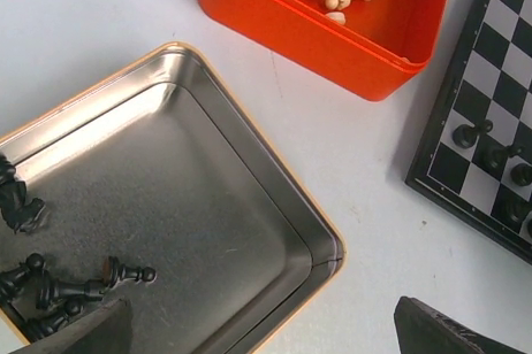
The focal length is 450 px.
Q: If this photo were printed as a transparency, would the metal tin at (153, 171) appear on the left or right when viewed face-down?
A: right
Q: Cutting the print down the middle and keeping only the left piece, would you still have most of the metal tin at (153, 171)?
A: yes
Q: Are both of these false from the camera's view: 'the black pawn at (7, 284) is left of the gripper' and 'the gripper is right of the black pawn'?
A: no
